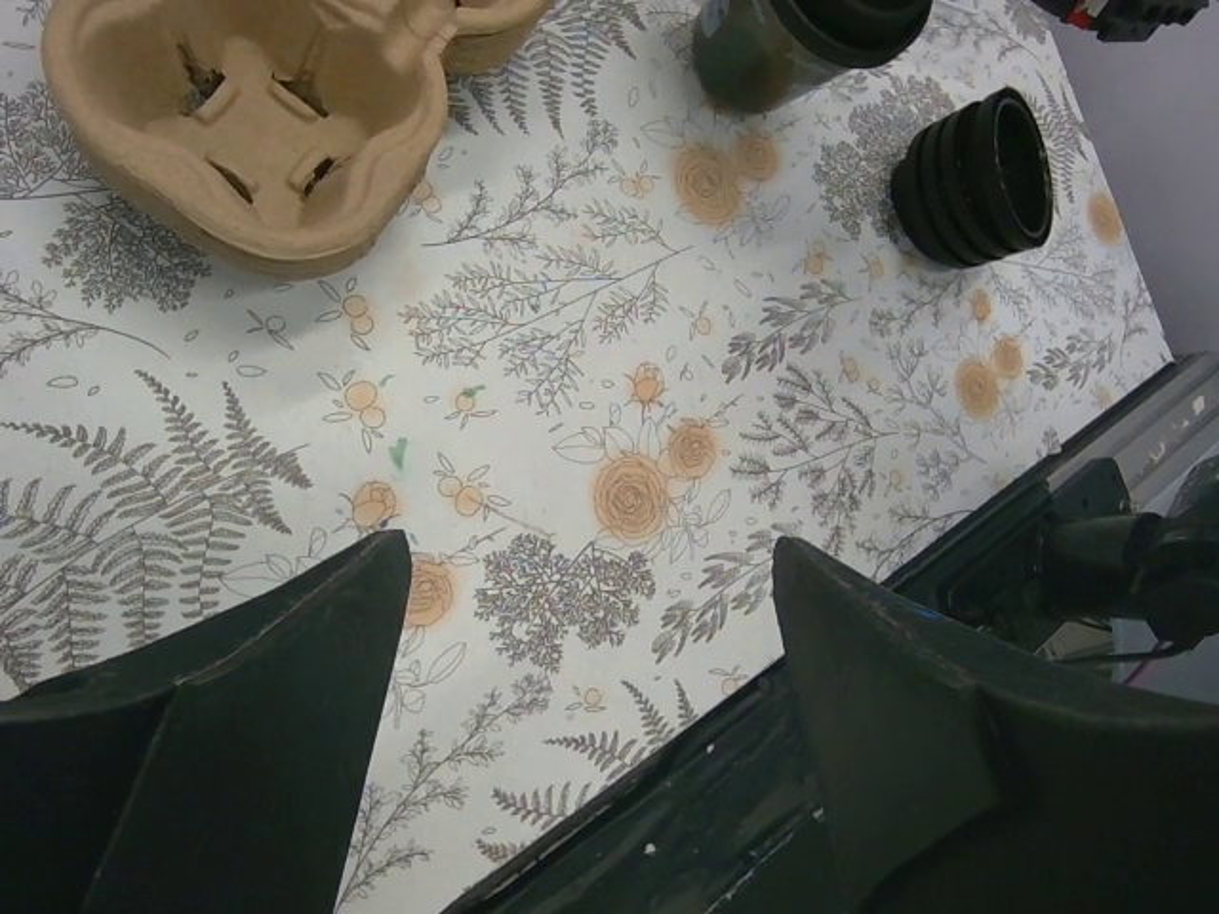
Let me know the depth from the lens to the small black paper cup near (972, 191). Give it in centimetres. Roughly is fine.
40 centimetres
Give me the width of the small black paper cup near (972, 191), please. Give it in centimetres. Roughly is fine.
10 centimetres
